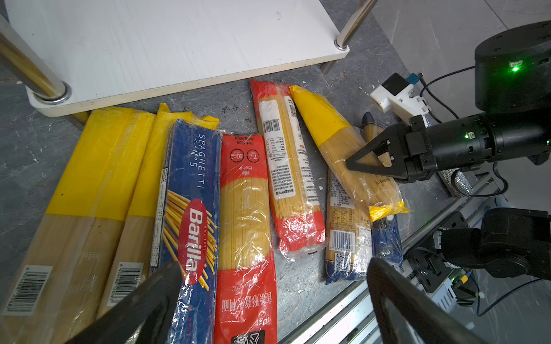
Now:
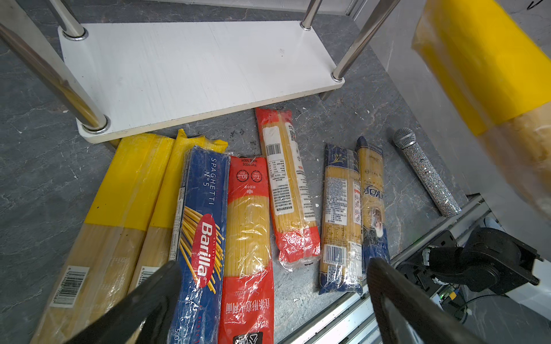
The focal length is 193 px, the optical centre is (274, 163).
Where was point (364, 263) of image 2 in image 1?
[374, 249]
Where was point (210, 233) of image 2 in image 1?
[200, 221]
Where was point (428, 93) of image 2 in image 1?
[437, 66]
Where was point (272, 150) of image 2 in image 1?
[270, 127]
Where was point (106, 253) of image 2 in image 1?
[74, 248]
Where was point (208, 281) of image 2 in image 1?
[199, 276]
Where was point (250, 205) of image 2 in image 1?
[246, 189]
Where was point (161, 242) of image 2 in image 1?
[142, 233]
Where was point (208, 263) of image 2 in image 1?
[199, 256]
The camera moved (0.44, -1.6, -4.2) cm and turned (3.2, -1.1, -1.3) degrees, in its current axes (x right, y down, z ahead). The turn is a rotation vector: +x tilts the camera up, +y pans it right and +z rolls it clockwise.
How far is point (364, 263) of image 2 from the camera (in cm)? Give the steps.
Match in image 1: (374, 249)
Lens distortion: small, but non-square pixels can throw off triangulation
Depth by eye ~ 34.9 cm
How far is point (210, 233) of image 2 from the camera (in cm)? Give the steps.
Match in image 1: (200, 221)
Lens distortion: small
With the camera's turn undone = (200, 221) rotated by (-3.2, 1.1, 1.3) degrees = (201, 231)
Parallax in x = 201 - 210 = -9 px, too small to triangulate
Depth by eye ~ 26.4 cm
